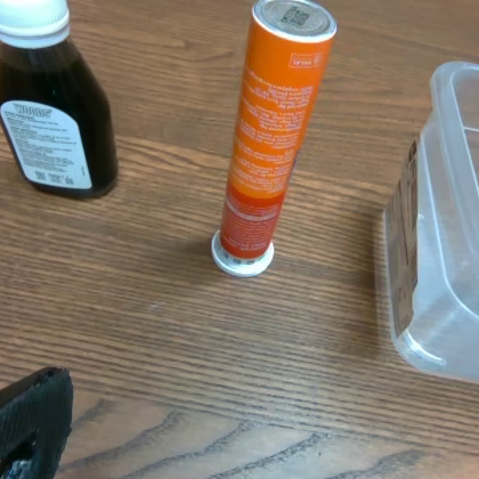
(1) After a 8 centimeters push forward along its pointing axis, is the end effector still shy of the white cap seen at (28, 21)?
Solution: Yes
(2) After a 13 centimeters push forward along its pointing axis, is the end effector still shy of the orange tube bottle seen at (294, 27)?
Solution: No
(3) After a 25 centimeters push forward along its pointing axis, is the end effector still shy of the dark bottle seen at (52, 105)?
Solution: No
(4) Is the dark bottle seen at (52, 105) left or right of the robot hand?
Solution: Going by the photo, left.
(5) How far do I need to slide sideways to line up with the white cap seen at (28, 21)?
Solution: Something like 95 millimeters to the left.
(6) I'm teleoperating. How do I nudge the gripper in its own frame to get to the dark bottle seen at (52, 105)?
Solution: Shift 99 millimeters to the left, 42 millimeters up and 126 millimeters forward.
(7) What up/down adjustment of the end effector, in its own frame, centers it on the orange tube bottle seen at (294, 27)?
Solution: Move 73 millimeters up.
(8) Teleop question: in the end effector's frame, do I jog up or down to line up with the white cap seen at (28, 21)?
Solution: For pointing at the white cap seen at (28, 21), the required vertical shift in the end effector's frame is up.
